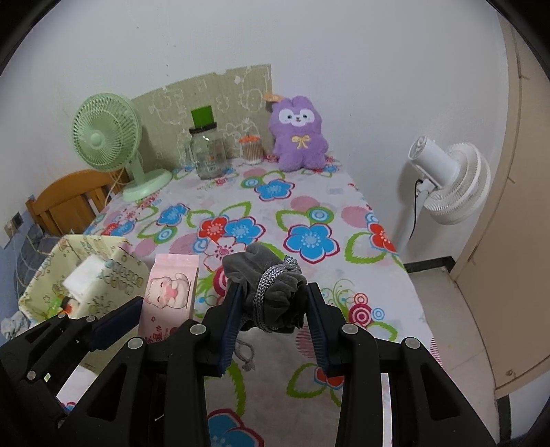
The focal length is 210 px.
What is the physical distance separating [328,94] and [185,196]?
1.596 feet

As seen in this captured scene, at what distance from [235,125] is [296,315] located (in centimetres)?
59.9

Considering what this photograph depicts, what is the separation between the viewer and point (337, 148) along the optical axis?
2.003 feet

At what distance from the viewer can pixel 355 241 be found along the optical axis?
11.79 inches

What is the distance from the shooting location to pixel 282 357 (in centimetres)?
18.7

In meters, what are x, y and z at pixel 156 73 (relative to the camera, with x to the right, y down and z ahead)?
(-0.351, -0.488, 0.423)

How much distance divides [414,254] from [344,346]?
115.9 cm

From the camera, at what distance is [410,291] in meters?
0.22

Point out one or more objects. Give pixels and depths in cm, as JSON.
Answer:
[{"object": "wipes pack", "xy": [170, 292], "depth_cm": 13.2}, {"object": "grey drawstring pouch", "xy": [272, 285], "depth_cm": 10.8}]

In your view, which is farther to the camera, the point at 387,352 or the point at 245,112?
the point at 245,112

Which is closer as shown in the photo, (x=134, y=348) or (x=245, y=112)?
(x=134, y=348)

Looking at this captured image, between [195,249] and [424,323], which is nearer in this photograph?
[424,323]

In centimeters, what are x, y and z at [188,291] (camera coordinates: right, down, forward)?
(-5.8, 3.8, 13.4)

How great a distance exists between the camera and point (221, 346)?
0.235 feet

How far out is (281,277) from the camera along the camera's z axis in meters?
0.11

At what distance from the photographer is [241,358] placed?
0.19 meters

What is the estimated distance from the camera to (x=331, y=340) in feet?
0.24

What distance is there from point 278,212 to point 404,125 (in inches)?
22.20
